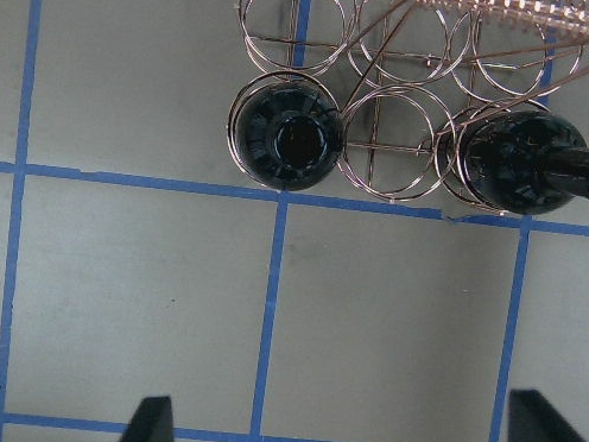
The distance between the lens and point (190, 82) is 50 cm.
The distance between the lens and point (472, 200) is 49 cm.
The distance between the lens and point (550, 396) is 55 cm.
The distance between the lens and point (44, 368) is 53 cm.
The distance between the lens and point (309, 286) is 53 cm.
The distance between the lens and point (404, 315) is 54 cm.
